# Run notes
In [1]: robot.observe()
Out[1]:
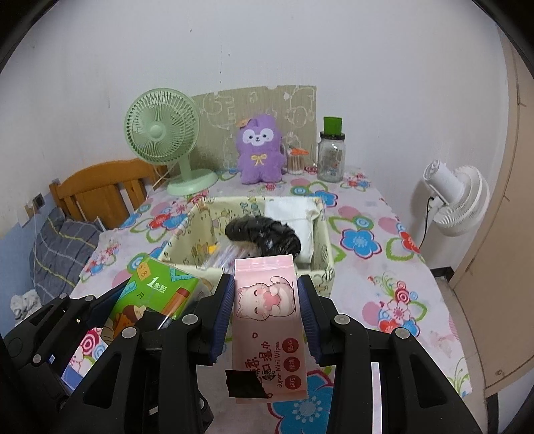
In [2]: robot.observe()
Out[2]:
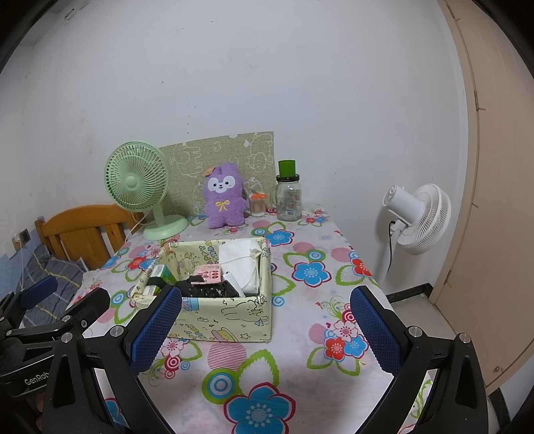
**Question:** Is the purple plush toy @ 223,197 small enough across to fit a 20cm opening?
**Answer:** Yes

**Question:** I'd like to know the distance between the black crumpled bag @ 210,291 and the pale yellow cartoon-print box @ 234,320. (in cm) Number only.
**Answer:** 5.0

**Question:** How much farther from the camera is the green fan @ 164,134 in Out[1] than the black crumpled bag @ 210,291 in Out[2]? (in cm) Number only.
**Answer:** 17.2

